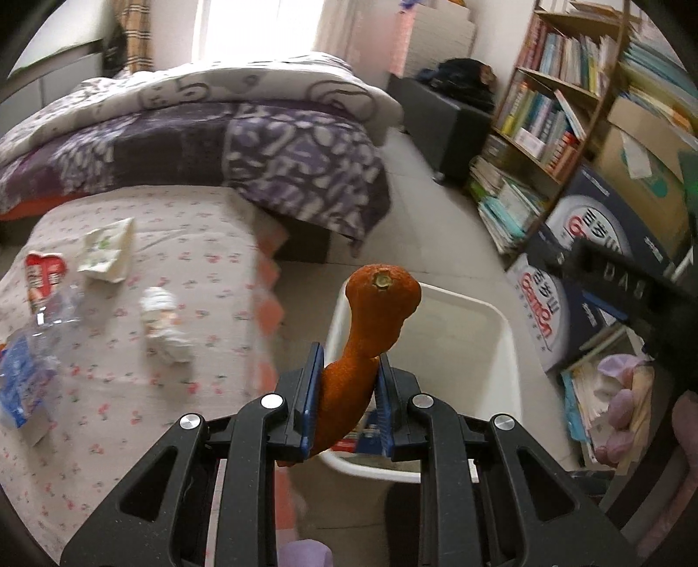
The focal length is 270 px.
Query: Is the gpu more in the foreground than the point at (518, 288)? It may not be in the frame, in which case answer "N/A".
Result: N/A
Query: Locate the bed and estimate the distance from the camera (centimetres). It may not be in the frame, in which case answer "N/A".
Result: (131, 349), 19.8 centimeters
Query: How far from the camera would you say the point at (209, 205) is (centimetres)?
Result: approximately 34.8 centimeters
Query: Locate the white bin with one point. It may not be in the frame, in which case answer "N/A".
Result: (506, 349)
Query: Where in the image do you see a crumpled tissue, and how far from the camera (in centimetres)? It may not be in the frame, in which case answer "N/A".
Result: (164, 323), 19.7 centimeters
